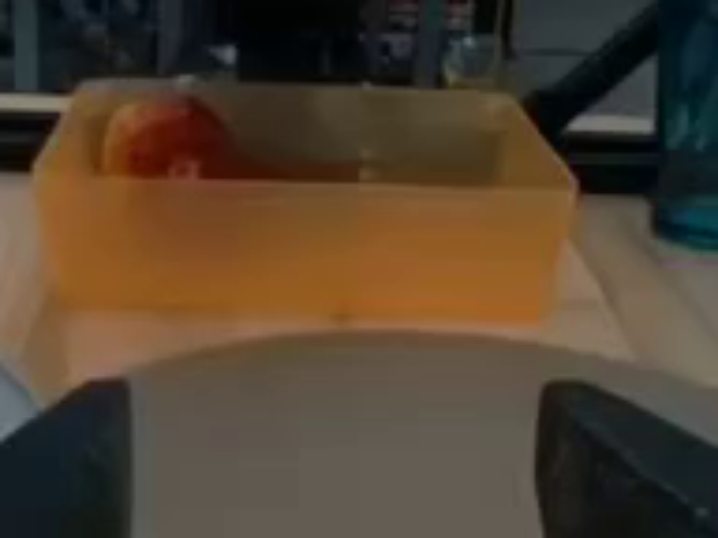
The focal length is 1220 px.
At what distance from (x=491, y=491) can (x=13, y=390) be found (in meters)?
0.199

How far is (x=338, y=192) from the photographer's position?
0.565 meters

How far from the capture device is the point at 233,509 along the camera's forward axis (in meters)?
0.431

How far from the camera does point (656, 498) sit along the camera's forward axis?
8.6 centimetres

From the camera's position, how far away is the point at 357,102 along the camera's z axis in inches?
28.97

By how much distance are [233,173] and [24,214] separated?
0.415 feet

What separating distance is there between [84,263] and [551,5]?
4.929m

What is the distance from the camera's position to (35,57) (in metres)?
3.341

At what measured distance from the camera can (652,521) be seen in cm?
8.7

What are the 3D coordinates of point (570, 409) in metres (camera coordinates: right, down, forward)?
(0.017, 0.012, 0.103)

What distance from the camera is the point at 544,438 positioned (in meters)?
0.109

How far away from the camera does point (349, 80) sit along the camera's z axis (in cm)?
75.2

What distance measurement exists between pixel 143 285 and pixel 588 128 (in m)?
0.386

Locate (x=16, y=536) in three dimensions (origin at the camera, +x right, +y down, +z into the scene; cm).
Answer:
(-2.1, 1.6, 7.2)

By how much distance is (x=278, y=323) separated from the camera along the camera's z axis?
586mm

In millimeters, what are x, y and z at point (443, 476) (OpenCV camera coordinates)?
(30, 77, 461)

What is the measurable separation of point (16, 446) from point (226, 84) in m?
0.643
